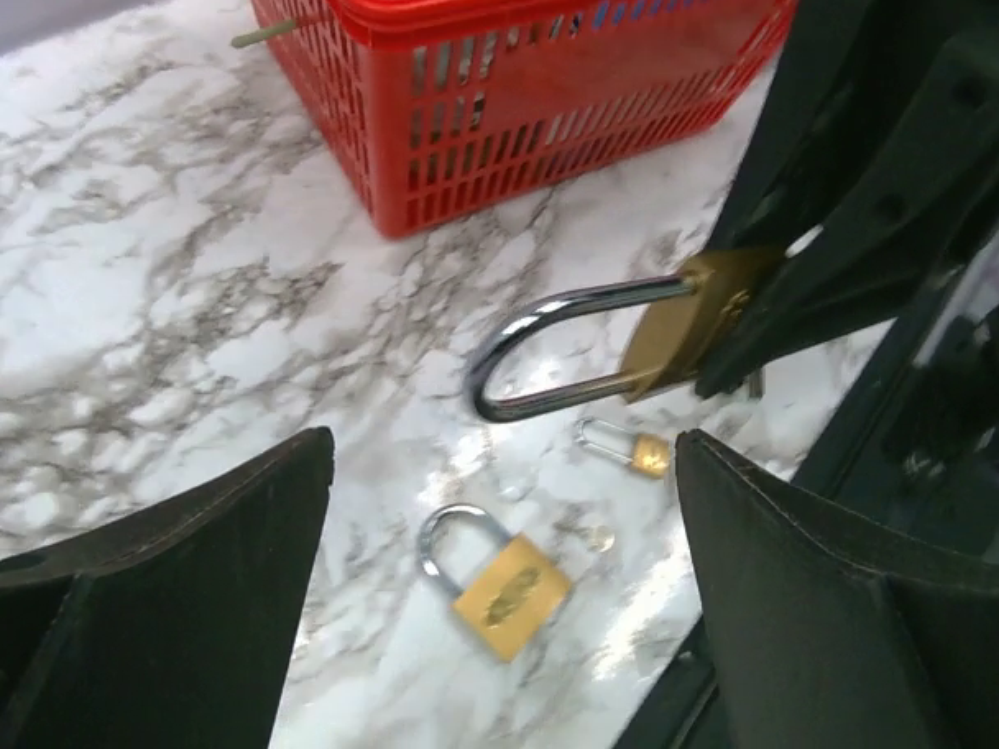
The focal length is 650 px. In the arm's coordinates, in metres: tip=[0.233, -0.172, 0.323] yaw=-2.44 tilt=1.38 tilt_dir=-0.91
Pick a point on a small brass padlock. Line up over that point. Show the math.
Small brass padlock: at (520, 588)
Spot straight below the gripper: (408, 616)
Offset right in the image: about 0.069 m
Offset up in the image: about 0.018 m
Image right, in the arm's axes = (cos(yaw), sin(yaw)) = (cos(-2.44), sin(-2.44)) = (-0.764, -0.645)
Image up, in the arm's axes = (-sin(yaw), cos(yaw)) = (0.645, -0.764)
Move = offset right * image right + offset up * image up = 0.069 * (-0.764, -0.645) + 0.018 * (0.645, -0.764) = (-0.041, -0.058) m
Goal = tip + move = (0.233, -0.172) + (-0.041, -0.058) = (0.192, -0.230) m
Length of the move = sqrt((-0.041)^2 + (-0.058)^2) = 0.071 m
Already lined up (within 0.02 m)? 0.071 >= 0.02, so no
